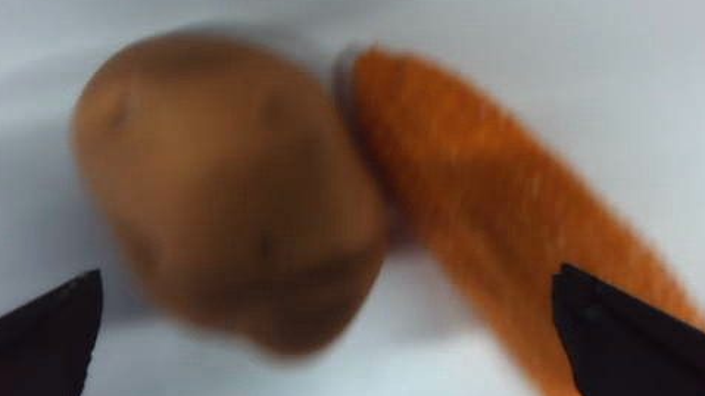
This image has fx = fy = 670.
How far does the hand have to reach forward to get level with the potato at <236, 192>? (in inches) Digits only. 0.9
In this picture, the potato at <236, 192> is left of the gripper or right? left
